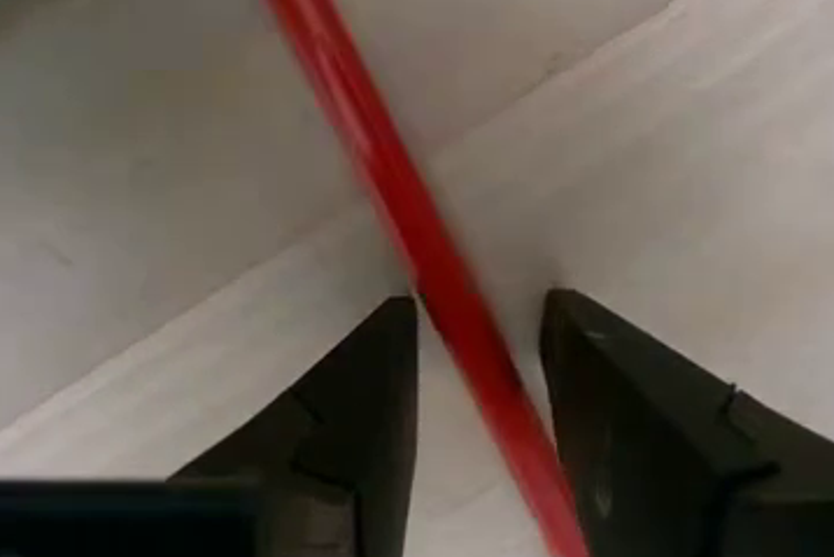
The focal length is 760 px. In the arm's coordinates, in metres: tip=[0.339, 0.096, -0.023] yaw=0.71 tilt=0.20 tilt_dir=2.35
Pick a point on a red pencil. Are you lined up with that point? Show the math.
Red pencil: pixel (446, 290)
Spot straight below the gripper: (465, 330)
Gap right in the image ≈ -0.004 m
Gap up in the image ≈ 0.010 m
Image right, in the arm's axes = (cos(yaw), sin(yaw)) = (cos(0.71), sin(0.71)) = (0.758, 0.652)
Image up, in the arm's axes = (-sin(yaw), cos(yaw)) = (-0.652, 0.758)
Move = gap right × image right + gap up × image up = -0.004 × (0.758, 0.652) + 0.010 × (-0.652, 0.758) = (-0.010, 0.005) m
New position = tip + move = (0.339, 0.096) + (-0.010, 0.005) = (0.329, 0.101) m
Length of the move = √((-0.010)² + 0.005²) = 0.011 m
Lined up (within 0.02 m)? 0.011 < 0.02, so yes
